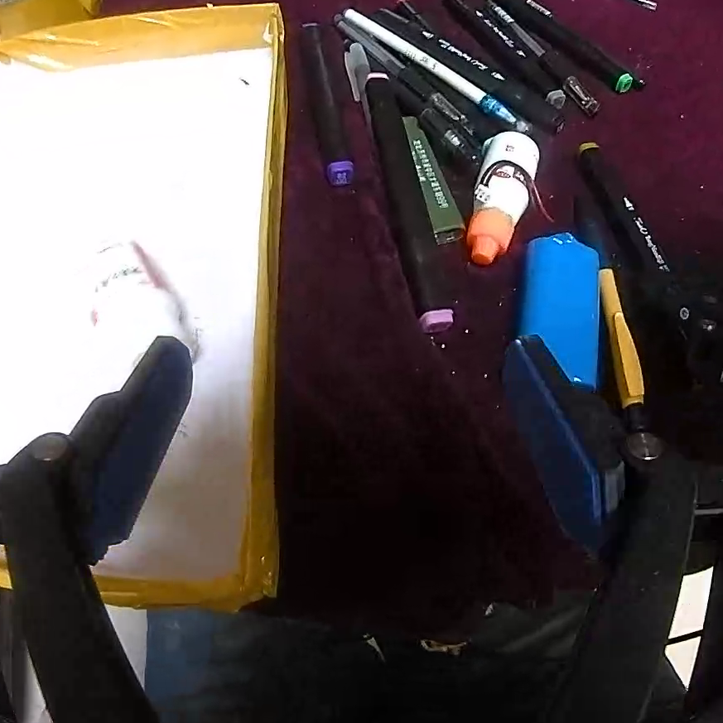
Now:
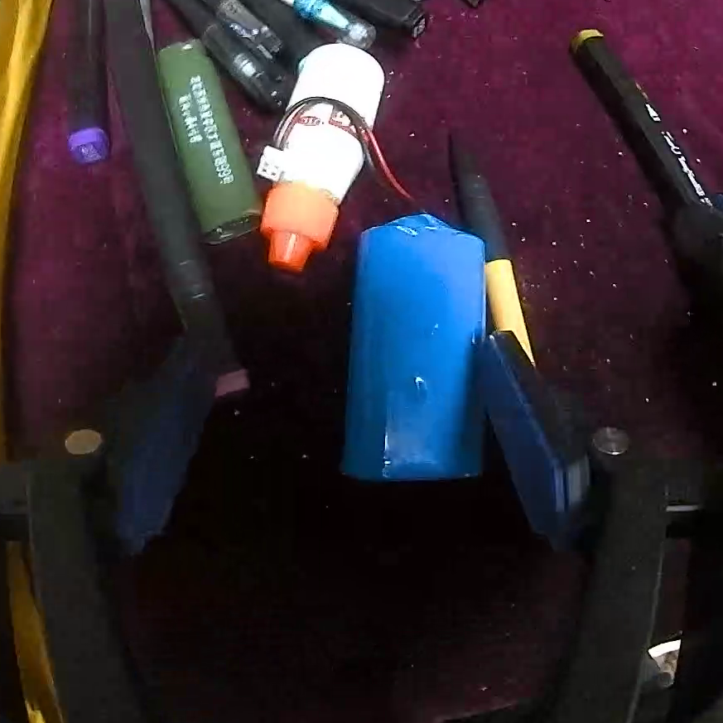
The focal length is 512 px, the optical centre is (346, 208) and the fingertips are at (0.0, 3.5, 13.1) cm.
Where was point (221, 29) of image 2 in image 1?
[435, 112]
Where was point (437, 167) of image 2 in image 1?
[567, 215]
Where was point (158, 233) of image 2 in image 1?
[403, 230]
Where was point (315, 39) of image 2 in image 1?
[492, 127]
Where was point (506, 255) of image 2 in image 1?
[610, 267]
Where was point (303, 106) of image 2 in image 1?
[496, 165]
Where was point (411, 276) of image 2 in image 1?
[561, 264]
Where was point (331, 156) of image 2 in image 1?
[514, 195]
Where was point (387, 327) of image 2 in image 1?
[547, 292]
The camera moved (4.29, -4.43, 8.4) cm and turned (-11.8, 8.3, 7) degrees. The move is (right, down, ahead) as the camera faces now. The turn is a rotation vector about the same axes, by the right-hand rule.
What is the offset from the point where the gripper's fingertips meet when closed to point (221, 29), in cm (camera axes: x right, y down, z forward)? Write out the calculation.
Match in image 1: (435, 112)
Lens distortion: too large to triangulate
Depth by eye ≈ 17.2 cm
Right of the camera ≈ -4.5 cm
Down from the camera ≈ -6.4 cm
Offset = (right, down, depth) - fingertips = (-4.5, -6.4, 17.2) - (0.0, 3.5, 13.1) = (-4.5, -9.9, 4.1) cm
Between the fingers? no
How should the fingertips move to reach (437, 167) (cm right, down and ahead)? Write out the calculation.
Match in image 1: (567, 215)
Lens distortion: large, but it mostly cancels out here
Without the rotation = (567, 215) rotated by (11.8, -8.3, -7) degrees = (480, 89)
Shift in y = 89 - 167 = -78 px
Pixels from centre = 89 - 208 = -119 px
Depth = (focal length * move down - pixels from centre * move ahead) / shift = (512 * (-4.43) - (-119) * 8.4) / (-78) = (-2268.16 - (-999.6)) / (-78) = -1268.56 / (-78) = 16.3 cm
Right of the camera = (x - centre x) * depth / focal length = (437 - 346) * 16.3 / 512 = 2.9 cm
Down from the camera = (y - centre y) * depth / focal length = (167 - 208) * 16.3 / 512 = -1.3 cm
Offset = (right, down, depth) - fingertips = (2.9, -1.3, 16.3) - (0.0, 3.5, 13.1) = (2.9, -4.8, 3.2) cm
Between the fingers? no
